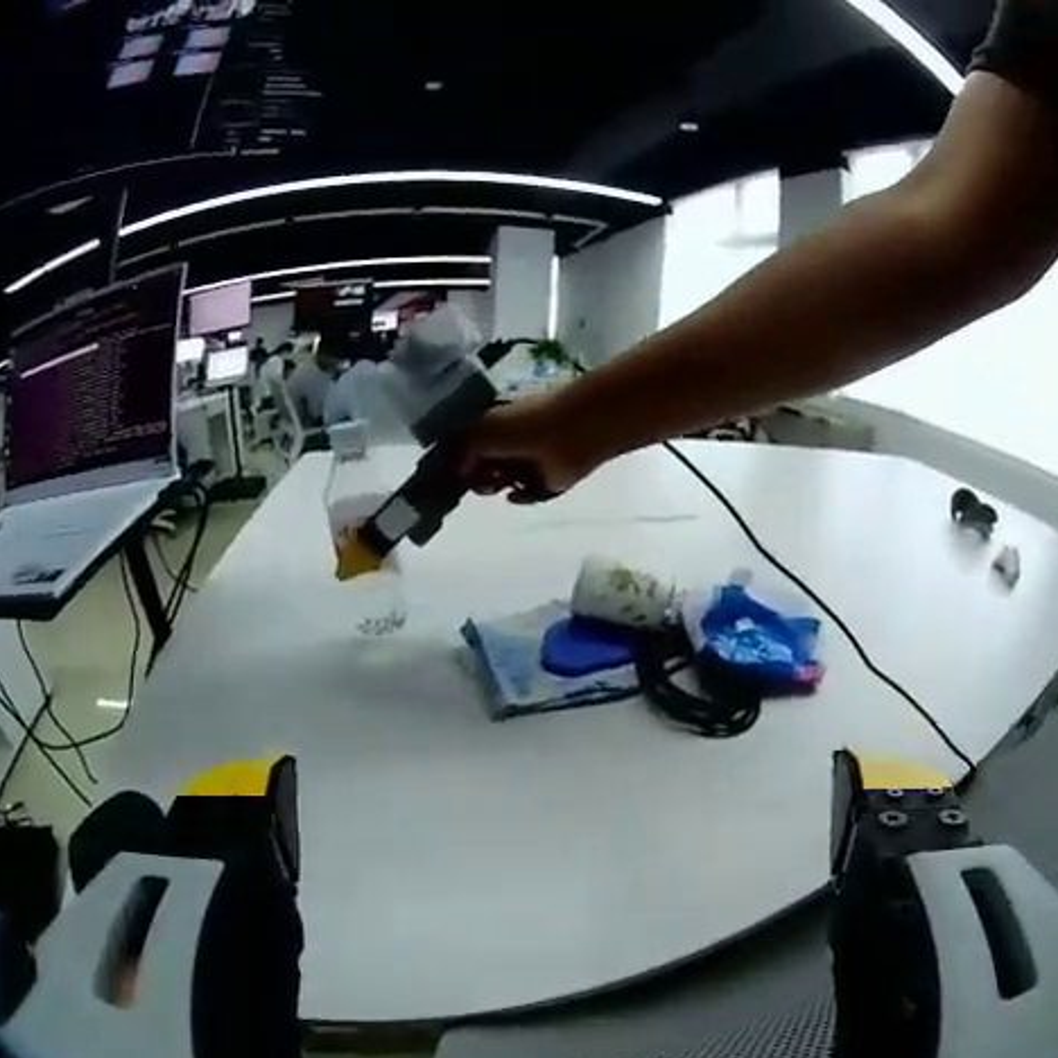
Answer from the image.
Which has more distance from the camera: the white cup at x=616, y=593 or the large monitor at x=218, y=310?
large monitor
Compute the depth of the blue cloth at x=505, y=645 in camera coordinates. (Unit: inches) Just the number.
16.1
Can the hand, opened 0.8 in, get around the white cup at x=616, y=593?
No
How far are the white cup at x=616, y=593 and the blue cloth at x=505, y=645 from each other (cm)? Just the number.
10.5
